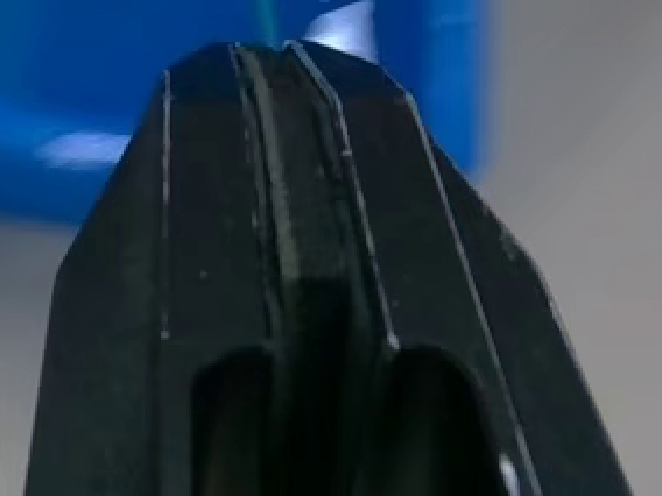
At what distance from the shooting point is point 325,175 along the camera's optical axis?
6.8 centimetres

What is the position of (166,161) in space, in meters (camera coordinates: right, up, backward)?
(-0.012, 0.006, -0.066)

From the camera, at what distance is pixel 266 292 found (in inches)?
2.41

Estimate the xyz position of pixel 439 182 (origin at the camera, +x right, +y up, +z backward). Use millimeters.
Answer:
(8, 5, -69)

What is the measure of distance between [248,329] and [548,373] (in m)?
0.019

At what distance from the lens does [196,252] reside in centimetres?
6.1

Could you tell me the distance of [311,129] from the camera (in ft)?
0.233

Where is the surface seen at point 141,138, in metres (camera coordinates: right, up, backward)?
(-0.015, 0.009, -0.070)

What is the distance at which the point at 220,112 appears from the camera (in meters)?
0.071

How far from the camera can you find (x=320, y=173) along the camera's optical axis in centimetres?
6.8

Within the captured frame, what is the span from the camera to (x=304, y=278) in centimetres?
6.2

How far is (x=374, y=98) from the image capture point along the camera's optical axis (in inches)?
2.87

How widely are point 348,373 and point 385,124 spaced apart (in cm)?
2.0

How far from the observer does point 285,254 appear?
62 millimetres
